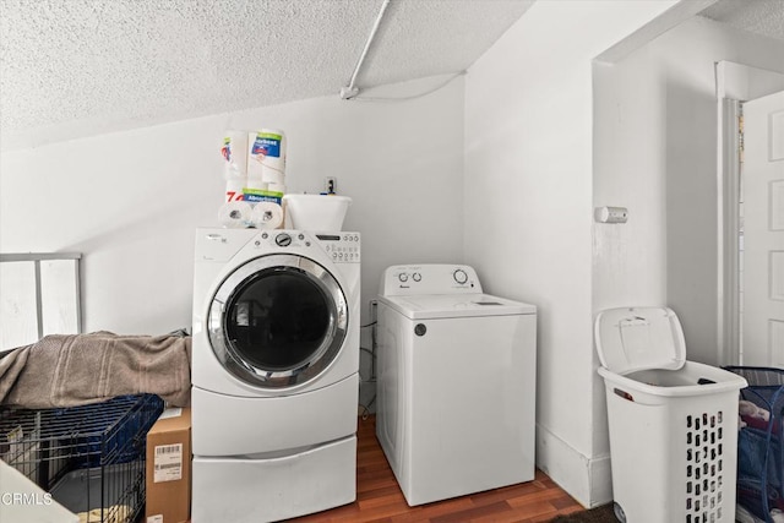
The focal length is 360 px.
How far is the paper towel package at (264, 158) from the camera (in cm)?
160.2
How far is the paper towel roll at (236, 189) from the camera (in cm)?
159.9
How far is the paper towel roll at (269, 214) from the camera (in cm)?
145.6
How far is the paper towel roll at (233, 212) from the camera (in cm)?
144.9
